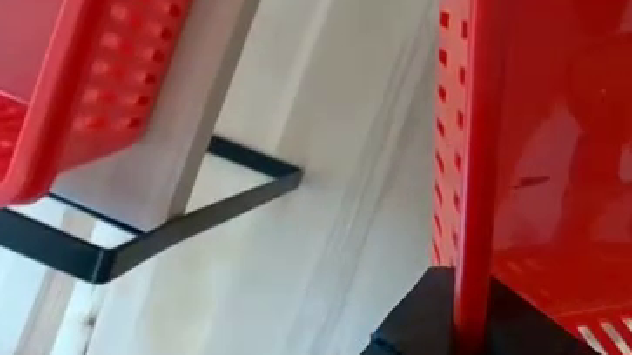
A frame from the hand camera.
Estimate the real-world distance between pixel column 208, row 37 and pixel column 263, row 274. 18.4 cm
Between pixel column 263, row 274 and pixel column 114, row 54, which is at greater depth? pixel column 263, row 274
How far away from the viewer does pixel column 208, row 37 sit? 19.1 cm
Need depth of pixel column 37, row 289 from the camera. 37.9 cm
